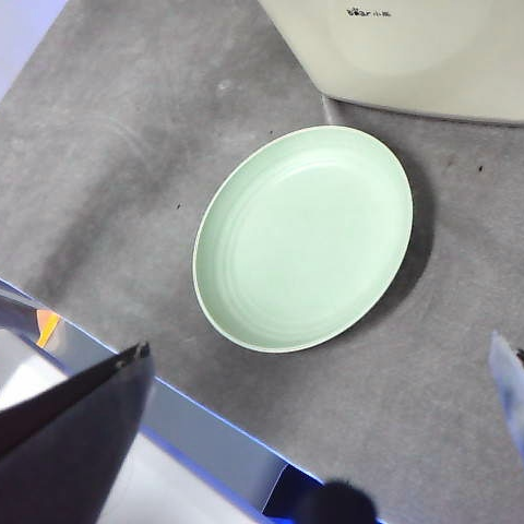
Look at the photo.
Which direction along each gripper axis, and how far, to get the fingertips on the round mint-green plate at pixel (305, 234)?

1.8 centimetres left; 5.6 centimetres down; 27.7 centimetres forward

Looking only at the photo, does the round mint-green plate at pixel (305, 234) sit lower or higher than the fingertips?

Higher

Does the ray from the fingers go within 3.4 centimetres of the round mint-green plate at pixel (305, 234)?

No

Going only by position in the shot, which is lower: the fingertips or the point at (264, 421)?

The point at (264, 421)

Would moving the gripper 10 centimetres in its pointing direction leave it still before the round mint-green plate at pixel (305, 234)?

Yes

